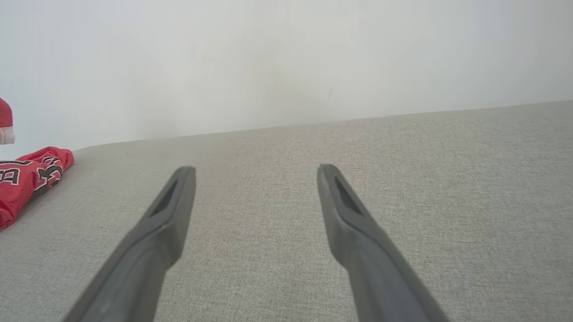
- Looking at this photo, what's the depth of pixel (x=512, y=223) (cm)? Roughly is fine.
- ~22 cm
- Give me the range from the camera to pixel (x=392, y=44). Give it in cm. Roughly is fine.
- ~53 cm
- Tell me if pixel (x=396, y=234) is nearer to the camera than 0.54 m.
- Yes
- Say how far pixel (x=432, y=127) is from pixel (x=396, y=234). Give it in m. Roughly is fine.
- ~0.19 m
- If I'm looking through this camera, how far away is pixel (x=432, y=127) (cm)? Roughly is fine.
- ~38 cm
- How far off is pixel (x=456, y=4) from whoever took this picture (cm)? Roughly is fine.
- ~49 cm
